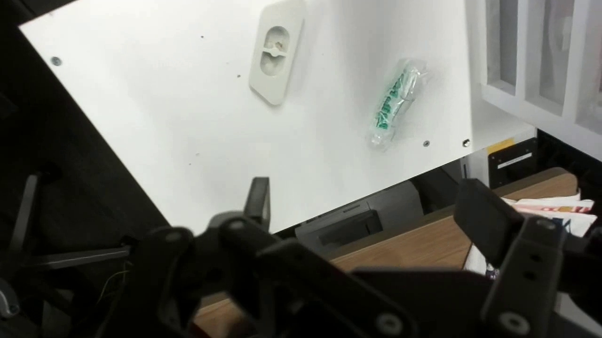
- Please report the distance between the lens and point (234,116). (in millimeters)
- The depth is 347 millimetres.
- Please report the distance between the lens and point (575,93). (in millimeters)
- The depth is 256 millimetres.
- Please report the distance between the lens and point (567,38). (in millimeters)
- The depth is 266 millimetres.
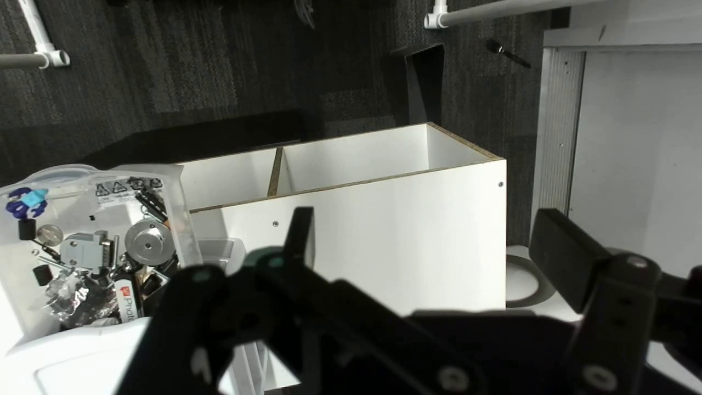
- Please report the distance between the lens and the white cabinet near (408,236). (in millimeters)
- The depth is 545 millimetres.
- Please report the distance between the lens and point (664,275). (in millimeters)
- The depth is 117 millimetres.
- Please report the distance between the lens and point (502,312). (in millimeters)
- The depth is 97 millimetres.
